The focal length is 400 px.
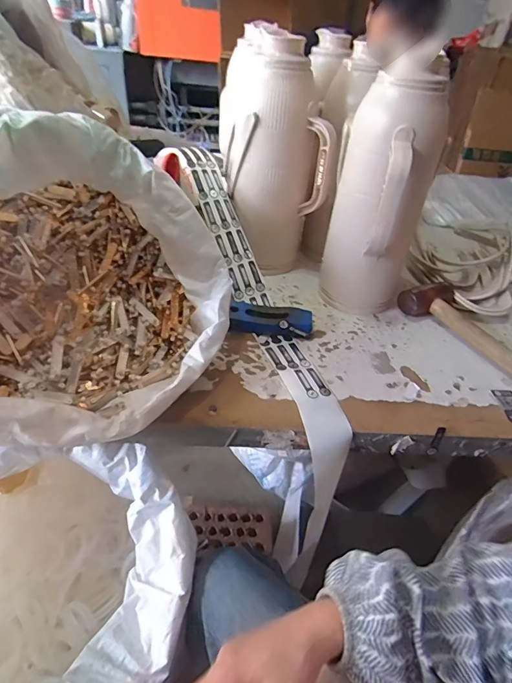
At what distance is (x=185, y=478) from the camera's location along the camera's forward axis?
3.983ft

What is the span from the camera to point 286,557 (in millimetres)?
859

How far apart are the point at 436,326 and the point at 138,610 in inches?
23.60

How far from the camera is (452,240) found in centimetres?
101.8

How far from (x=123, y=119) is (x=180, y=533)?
170.0 cm

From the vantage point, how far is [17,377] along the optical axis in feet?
1.420

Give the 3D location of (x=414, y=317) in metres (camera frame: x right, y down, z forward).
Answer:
(0.271, -0.040, 0.677)

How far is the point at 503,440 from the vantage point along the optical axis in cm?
51.1

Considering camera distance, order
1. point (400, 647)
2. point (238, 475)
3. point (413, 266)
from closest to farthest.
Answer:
point (400, 647), point (413, 266), point (238, 475)

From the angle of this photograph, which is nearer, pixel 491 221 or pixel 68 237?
pixel 68 237

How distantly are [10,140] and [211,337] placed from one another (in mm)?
286

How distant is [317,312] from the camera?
0.673 meters

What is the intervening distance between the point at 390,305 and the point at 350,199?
0.197 m

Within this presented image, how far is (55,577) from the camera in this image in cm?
49.4

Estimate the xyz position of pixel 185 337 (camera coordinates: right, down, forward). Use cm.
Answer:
(-9.5, -0.5, 53.7)

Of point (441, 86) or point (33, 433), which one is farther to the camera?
point (441, 86)

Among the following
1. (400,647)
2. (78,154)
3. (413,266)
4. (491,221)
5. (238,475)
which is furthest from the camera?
(238,475)

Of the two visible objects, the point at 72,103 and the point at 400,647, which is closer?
the point at 400,647

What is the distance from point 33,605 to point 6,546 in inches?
3.45

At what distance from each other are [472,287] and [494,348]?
0.848 ft

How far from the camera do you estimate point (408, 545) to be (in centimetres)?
102.2

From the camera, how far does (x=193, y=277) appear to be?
1.770ft

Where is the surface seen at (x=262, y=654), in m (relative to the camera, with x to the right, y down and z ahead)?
(0.005, 0.223, 0.281)
